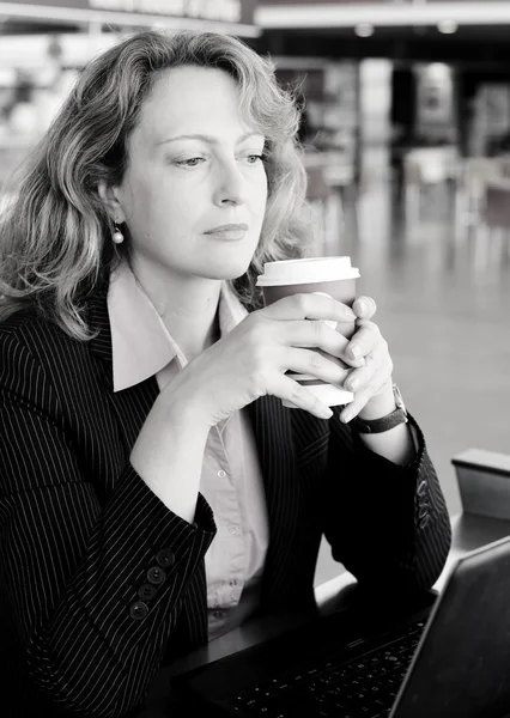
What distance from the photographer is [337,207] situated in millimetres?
15742

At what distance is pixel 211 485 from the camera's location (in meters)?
1.38

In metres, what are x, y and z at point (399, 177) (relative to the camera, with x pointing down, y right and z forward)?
(-3.48, 2.77, 19.52)

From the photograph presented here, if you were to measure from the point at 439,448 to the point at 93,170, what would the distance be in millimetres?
3336

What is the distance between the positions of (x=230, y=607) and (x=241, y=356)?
478 millimetres

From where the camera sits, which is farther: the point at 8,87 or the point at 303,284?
the point at 8,87

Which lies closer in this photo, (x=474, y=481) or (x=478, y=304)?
(x=474, y=481)

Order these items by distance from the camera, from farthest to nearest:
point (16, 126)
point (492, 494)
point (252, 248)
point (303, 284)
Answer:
point (16, 126) → point (492, 494) → point (252, 248) → point (303, 284)

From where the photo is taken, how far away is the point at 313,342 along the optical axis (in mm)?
1003

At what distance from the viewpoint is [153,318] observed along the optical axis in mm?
1397

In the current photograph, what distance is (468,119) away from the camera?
72.3 feet

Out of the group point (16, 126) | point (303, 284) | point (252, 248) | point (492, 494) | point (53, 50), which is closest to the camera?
point (303, 284)

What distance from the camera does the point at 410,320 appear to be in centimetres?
729

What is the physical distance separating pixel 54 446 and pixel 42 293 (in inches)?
11.1

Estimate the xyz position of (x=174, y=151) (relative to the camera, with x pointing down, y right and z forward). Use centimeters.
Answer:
(-27, -10, 130)

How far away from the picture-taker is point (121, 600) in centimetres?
110

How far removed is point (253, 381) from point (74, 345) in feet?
1.27

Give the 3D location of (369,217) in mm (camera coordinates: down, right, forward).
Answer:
(-2103, 1695, 15055)

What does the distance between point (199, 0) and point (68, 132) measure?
3234 millimetres

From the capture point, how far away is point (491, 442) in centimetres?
461

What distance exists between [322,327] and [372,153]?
20366 millimetres

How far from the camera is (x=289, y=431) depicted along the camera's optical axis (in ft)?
4.85

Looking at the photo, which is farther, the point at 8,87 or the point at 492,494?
the point at 8,87
